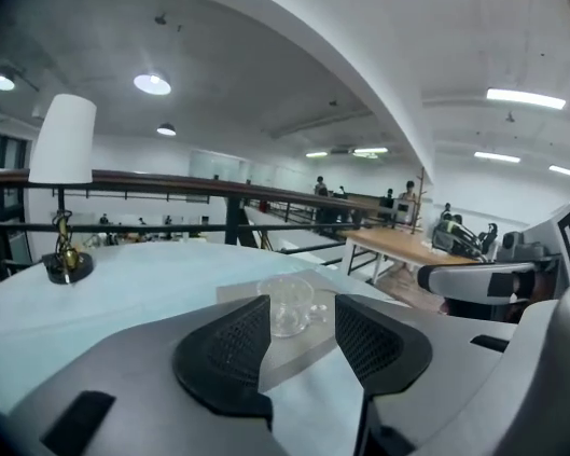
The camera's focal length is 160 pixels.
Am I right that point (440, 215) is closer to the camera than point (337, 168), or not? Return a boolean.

True

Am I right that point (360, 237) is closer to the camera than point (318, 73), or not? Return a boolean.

True

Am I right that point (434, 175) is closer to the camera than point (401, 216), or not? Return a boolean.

False

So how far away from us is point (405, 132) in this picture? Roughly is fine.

6 ft

